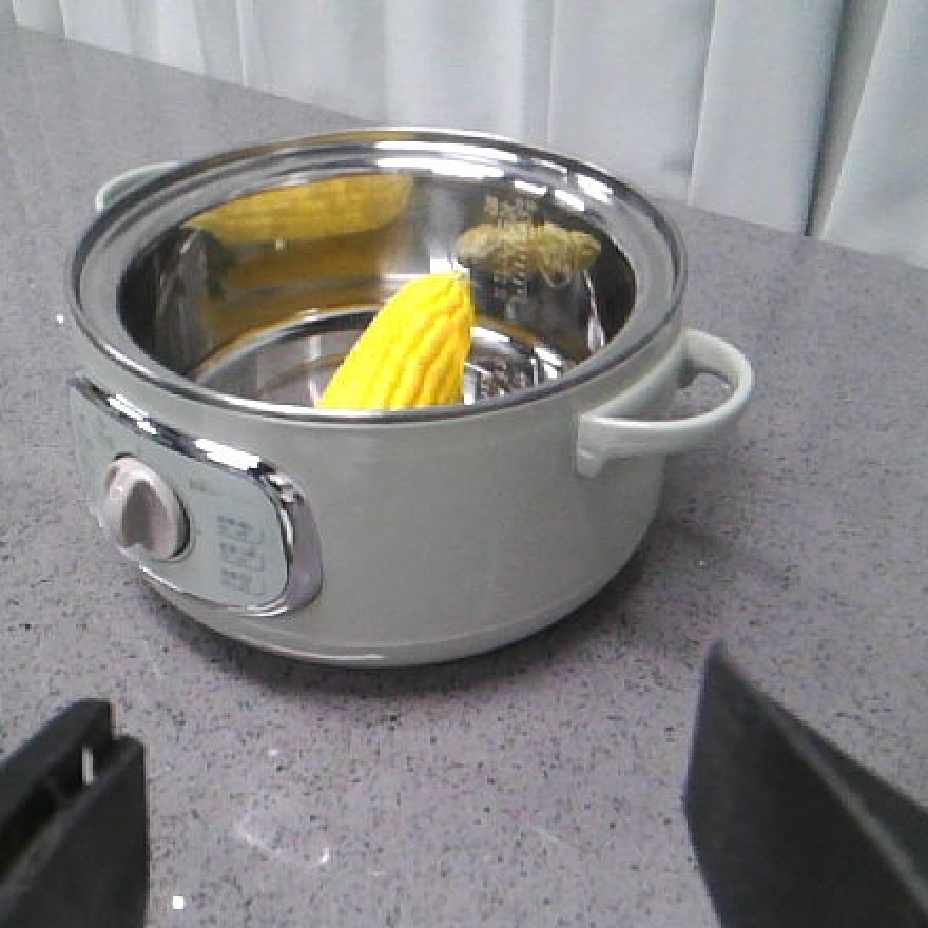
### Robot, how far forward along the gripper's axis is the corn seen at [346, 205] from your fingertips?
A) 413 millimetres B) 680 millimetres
A

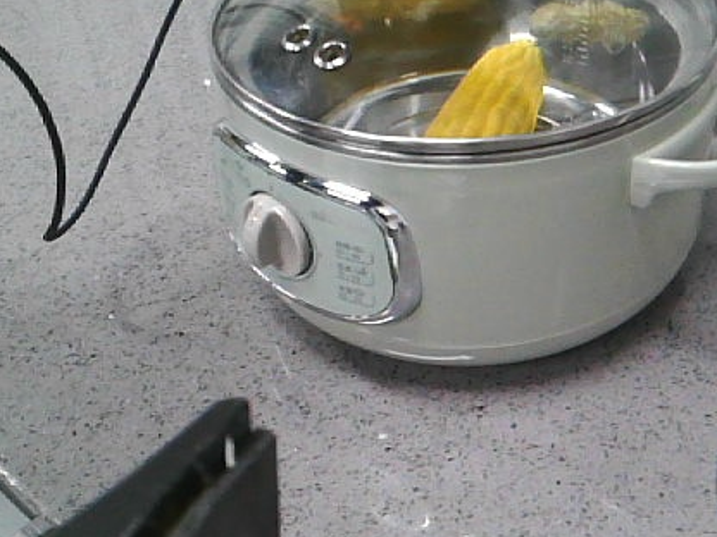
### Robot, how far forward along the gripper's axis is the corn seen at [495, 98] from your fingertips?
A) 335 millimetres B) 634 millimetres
A

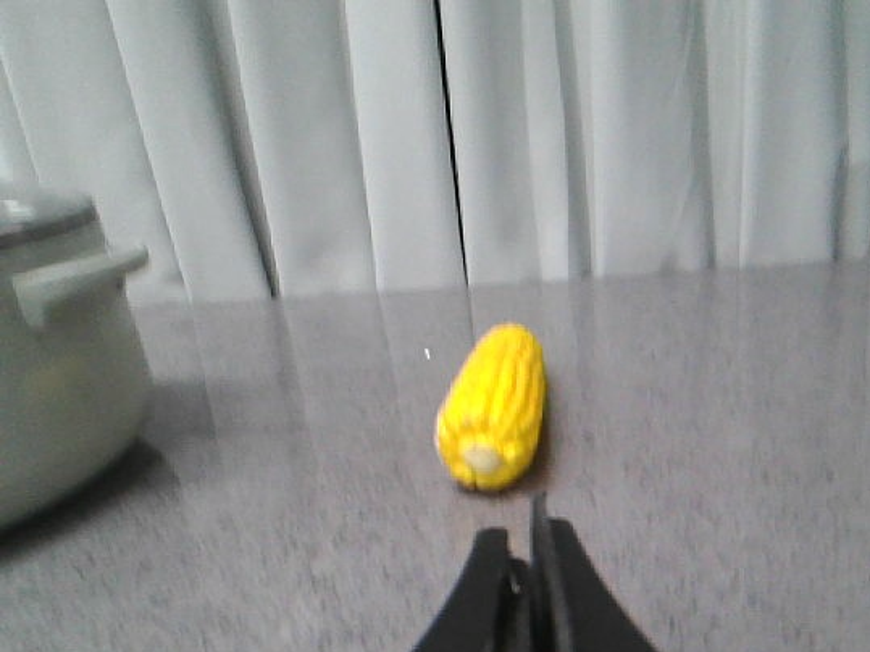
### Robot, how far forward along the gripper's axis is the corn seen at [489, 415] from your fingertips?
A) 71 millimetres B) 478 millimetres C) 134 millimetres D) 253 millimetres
D

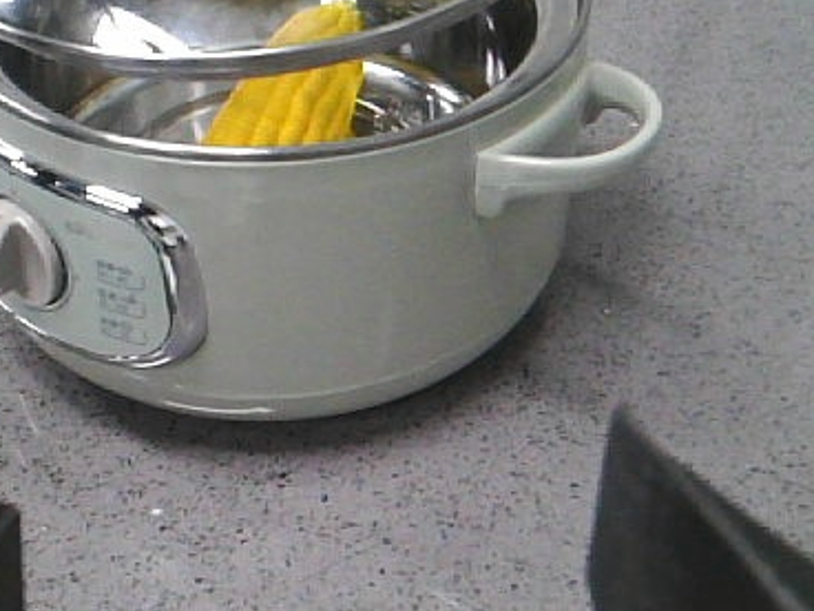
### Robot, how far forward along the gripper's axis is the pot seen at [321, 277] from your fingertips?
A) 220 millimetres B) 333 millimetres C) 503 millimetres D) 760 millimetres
A

